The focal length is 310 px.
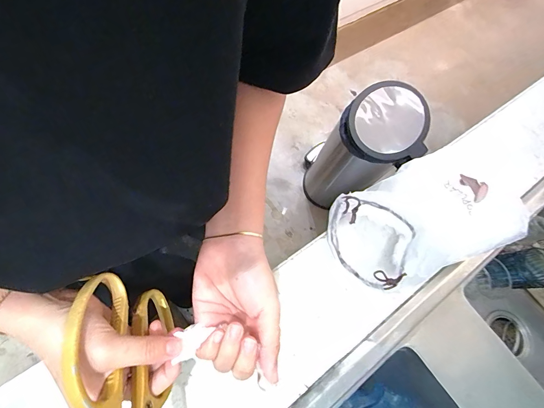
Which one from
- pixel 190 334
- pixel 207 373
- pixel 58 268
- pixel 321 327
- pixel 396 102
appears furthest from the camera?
pixel 396 102

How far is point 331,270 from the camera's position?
382 millimetres

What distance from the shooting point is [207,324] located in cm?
23.9

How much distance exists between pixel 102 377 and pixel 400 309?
321 millimetres

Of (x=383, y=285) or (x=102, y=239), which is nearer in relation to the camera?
(x=102, y=239)

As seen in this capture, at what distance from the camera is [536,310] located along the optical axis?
74.4 centimetres

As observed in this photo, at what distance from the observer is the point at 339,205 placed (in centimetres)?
37.9

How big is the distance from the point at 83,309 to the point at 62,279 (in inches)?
1.00

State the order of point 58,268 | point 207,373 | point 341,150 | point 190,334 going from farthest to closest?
point 341,150 > point 207,373 > point 190,334 > point 58,268

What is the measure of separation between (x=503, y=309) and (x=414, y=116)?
1.899 ft

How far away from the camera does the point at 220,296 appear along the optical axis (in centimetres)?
24.7

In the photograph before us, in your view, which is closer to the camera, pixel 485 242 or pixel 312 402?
pixel 312 402

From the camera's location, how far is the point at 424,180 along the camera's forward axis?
383mm

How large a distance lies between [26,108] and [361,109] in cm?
89.4

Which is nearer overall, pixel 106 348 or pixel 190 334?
pixel 106 348

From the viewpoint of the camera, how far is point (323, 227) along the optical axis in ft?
4.05

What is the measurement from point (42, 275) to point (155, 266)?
136 mm

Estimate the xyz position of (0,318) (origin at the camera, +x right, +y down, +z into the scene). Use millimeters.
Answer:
(-182, 77, 191)

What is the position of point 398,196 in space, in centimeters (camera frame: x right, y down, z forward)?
(14.9, -0.9, 37.7)

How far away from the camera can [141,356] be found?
0.673 ft

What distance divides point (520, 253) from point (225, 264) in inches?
27.64

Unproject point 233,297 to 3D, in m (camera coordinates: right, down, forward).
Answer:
(-0.032, 0.077, 0.251)

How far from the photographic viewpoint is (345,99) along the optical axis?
146.6 cm
